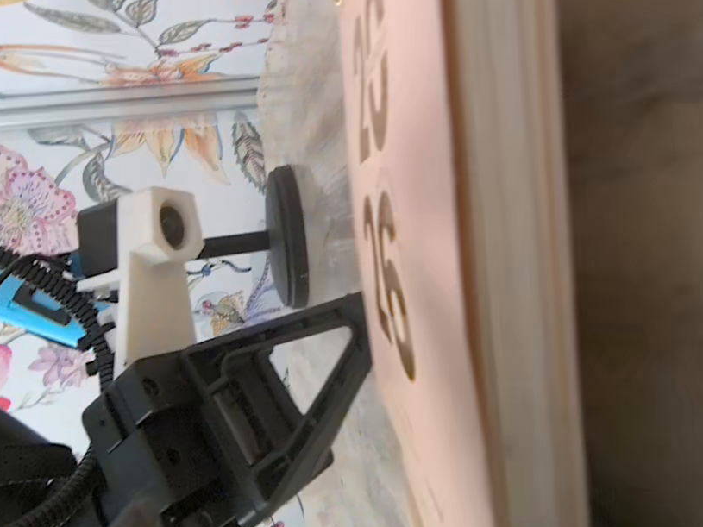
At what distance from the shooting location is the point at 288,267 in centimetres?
44.4

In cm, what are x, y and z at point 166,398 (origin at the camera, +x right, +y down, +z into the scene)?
(-6.7, 4.5, 21.4)

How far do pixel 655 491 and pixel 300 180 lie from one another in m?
0.363

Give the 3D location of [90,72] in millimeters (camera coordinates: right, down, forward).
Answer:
(-278, -191, 601)

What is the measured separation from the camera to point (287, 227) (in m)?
0.443

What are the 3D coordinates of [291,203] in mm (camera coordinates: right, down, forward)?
(-46, -45, 448)

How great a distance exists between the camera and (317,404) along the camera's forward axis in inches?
8.89

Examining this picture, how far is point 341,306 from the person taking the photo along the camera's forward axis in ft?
0.746

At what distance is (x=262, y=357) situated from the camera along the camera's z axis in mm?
238

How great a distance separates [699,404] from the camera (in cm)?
8.4

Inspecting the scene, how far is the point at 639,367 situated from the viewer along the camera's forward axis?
9.6 centimetres

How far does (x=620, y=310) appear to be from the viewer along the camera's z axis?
0.322ft

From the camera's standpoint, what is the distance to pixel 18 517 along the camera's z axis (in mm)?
231
